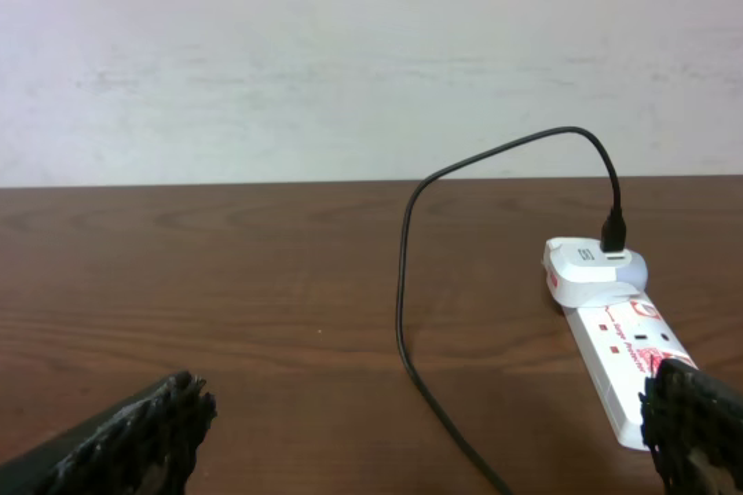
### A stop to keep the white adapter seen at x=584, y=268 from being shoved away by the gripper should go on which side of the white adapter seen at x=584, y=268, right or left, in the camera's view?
right

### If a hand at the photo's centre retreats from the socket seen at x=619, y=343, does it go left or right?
left

